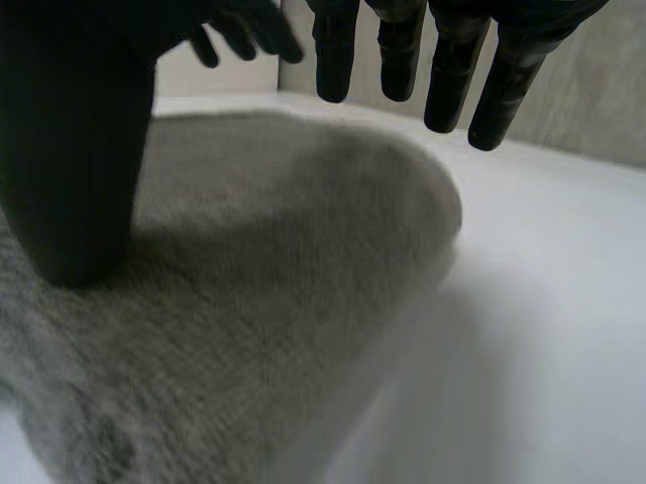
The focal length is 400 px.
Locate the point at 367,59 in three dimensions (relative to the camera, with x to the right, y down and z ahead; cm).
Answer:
(9.2, -33.9, 75.0)

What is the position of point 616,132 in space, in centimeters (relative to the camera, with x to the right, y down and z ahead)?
(40.3, -14.4, 53.4)

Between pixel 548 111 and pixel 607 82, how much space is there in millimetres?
75

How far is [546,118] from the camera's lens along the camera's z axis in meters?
0.582

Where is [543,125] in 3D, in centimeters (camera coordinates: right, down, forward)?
(33.3, -16.9, 58.7)

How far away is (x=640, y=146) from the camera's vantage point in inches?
20.56

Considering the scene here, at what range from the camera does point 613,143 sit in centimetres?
54.0

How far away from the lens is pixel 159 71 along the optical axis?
0.703 m

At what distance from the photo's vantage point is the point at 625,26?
0.497 metres

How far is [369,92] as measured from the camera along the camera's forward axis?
2.522 feet

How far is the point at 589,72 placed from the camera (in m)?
0.532

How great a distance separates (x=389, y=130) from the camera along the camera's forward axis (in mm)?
656

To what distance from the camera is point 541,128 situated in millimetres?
590
